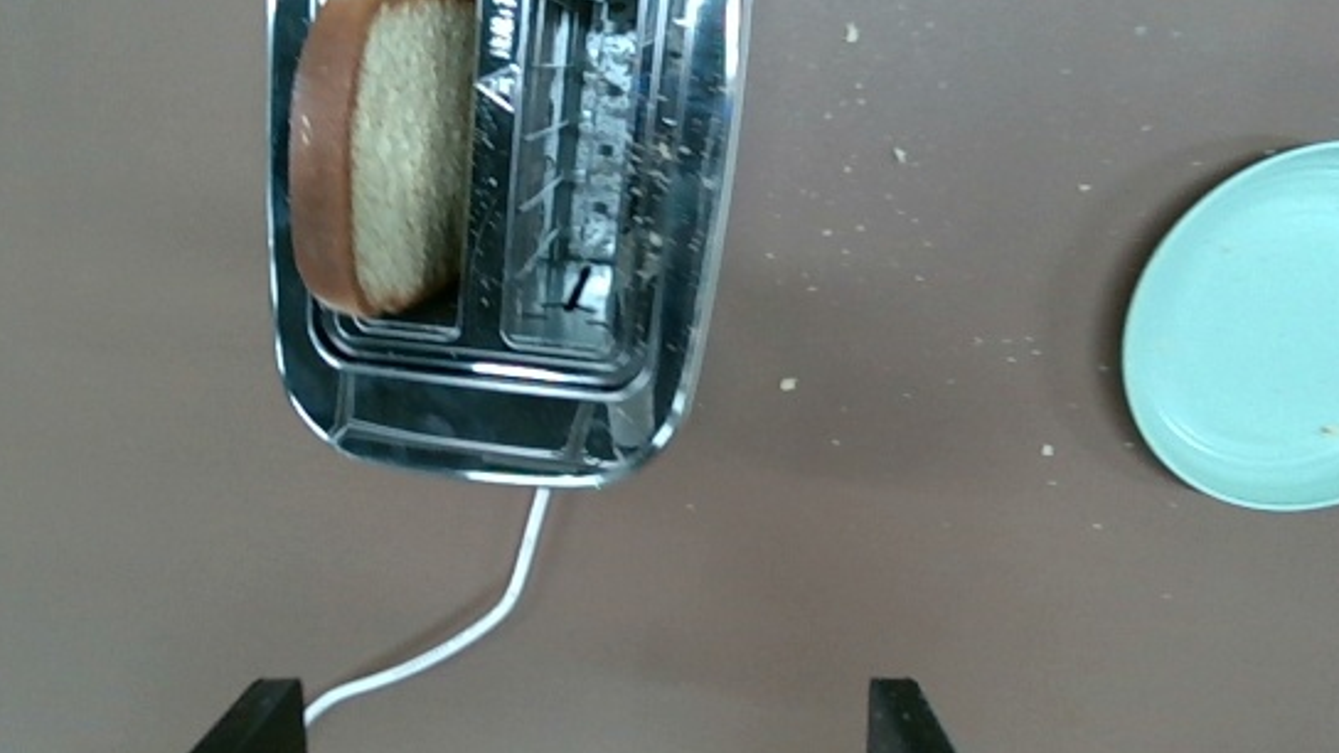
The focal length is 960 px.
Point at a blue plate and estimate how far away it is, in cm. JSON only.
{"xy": [1278, 313], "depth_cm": 50.3}
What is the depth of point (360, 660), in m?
0.577
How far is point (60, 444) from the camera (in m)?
0.540
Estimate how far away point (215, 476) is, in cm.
54.4
